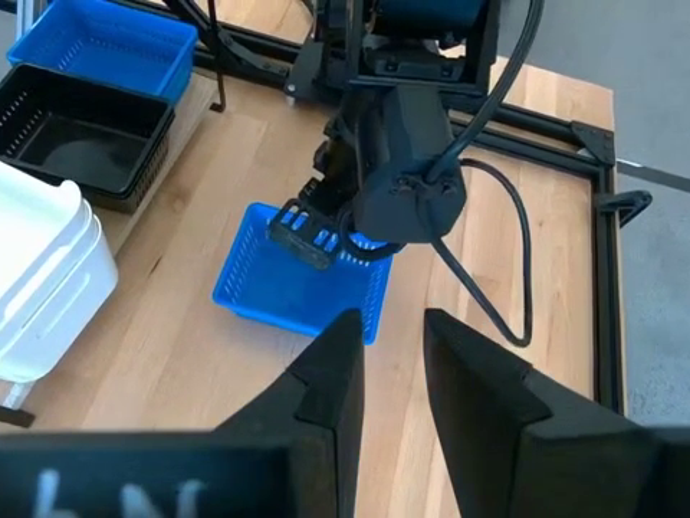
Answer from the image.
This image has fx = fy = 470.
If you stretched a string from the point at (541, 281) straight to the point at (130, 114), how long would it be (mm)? Estimated: 478 millimetres.
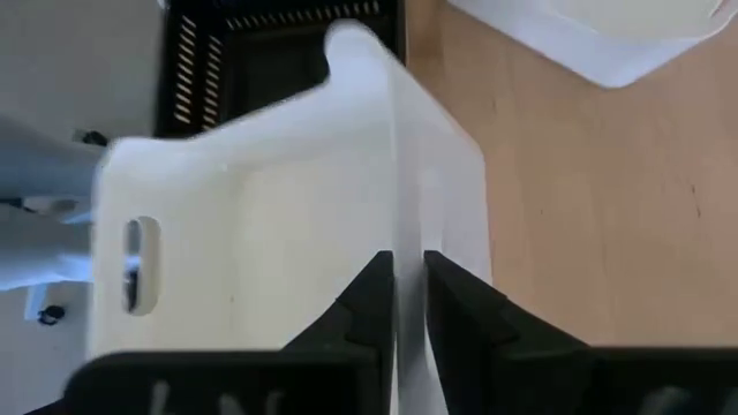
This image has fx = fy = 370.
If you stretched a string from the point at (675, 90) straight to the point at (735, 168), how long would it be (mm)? Estimated: 67 millimetres.
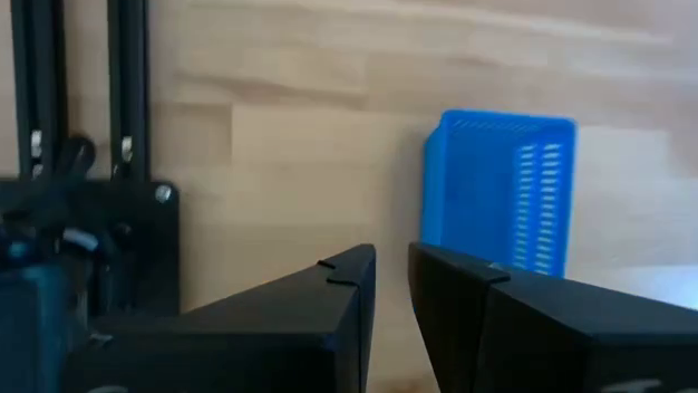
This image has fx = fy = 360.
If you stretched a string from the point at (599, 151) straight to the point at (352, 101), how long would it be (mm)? Estimated: 253 millimetres.
